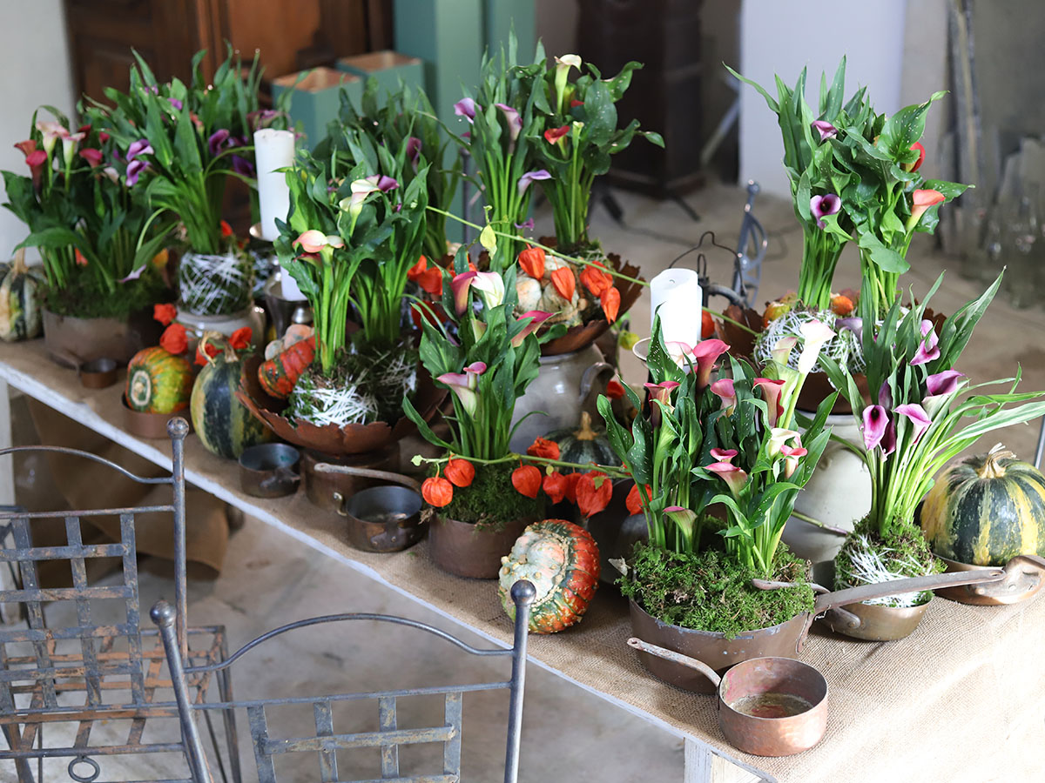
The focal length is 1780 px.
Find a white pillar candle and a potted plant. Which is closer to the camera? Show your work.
White pillar candle: pixel (273, 179), depth ≈ 268.2 cm
Potted plant: pixel (718, 500), depth ≈ 202.5 cm
Depths: 202.5 < 268.2
Closer: potted plant
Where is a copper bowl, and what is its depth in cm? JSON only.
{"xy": [333, 431], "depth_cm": 242.5}
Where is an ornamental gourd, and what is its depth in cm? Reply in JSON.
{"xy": [224, 408], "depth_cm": 258.3}
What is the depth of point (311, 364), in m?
2.50
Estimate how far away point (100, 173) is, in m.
2.77
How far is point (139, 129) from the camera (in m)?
2.72
